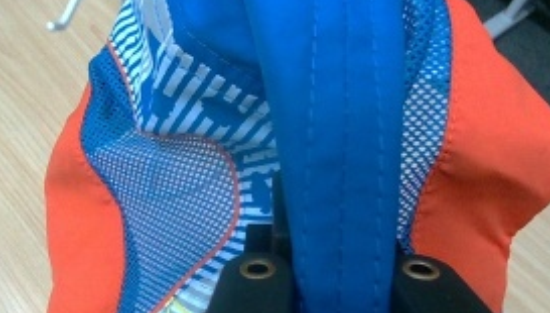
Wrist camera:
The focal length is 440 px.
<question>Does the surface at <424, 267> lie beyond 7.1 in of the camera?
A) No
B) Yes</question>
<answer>A)</answer>
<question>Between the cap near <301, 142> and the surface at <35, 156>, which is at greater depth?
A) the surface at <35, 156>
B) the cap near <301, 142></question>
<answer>A)</answer>
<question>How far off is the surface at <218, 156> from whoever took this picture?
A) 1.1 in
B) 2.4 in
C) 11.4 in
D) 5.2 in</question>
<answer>D)</answer>
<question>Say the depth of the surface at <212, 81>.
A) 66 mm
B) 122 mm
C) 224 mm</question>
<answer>B)</answer>
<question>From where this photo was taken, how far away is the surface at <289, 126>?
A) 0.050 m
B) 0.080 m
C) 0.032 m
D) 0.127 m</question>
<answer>B)</answer>
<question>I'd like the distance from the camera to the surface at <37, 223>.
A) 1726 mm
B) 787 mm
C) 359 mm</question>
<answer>C)</answer>
